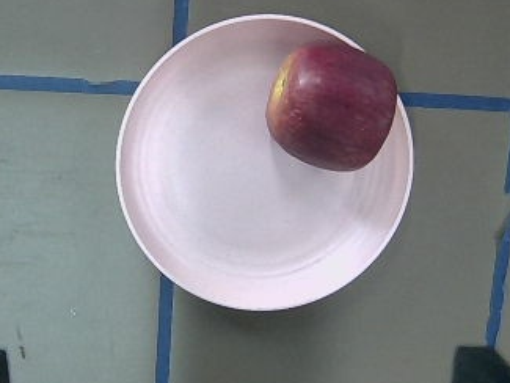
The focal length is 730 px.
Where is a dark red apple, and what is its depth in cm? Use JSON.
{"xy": [331, 102], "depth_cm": 42.7}
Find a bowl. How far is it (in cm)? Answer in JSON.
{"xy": [251, 228], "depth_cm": 51.3}
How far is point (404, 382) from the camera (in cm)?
53.9
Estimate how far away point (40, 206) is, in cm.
51.2
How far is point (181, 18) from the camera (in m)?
0.494
